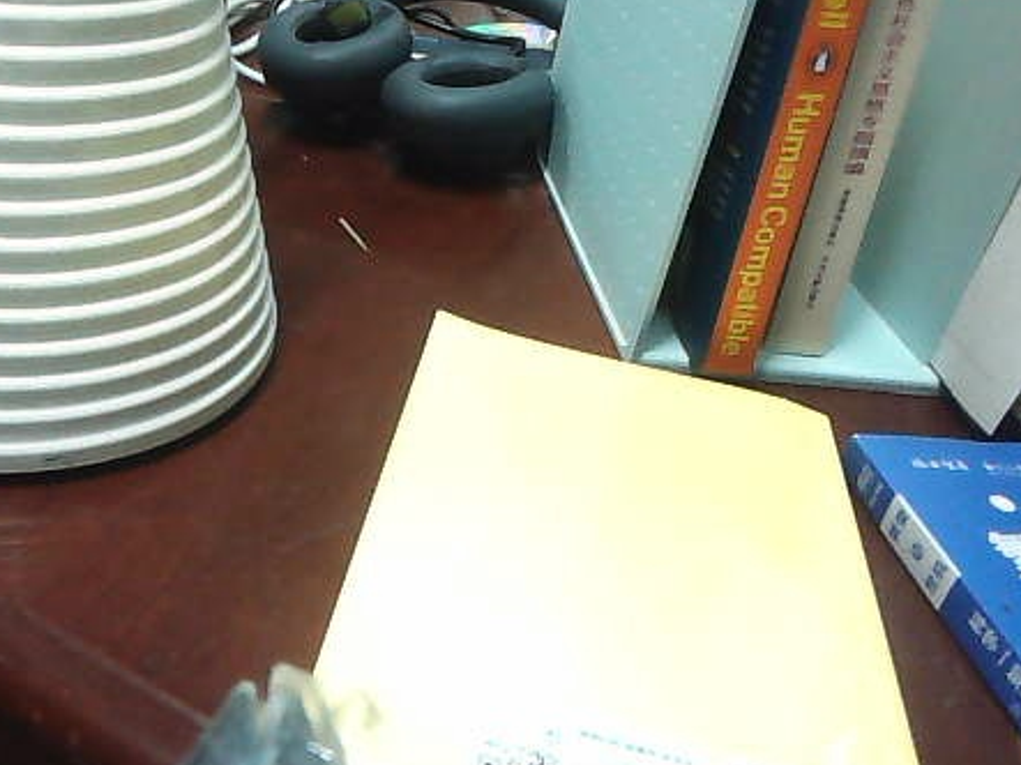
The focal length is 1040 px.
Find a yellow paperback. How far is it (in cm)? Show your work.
Pixel: (618, 604)
Endpoints: (344, 584), (872, 584)
Span in pixels = 872 - 344 = 528 px
Physical span: about 14.5 cm
Depth = focal length * physical span / span in pixels = 1040 * 14.5 / 528 = 28.6 cm
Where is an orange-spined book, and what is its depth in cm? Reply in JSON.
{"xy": [814, 72], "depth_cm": 32.7}
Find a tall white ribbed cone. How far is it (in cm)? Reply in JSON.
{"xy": [8, 95], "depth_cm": 26.8}
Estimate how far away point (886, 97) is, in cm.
34.9
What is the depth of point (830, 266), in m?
0.384
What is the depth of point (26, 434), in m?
0.294
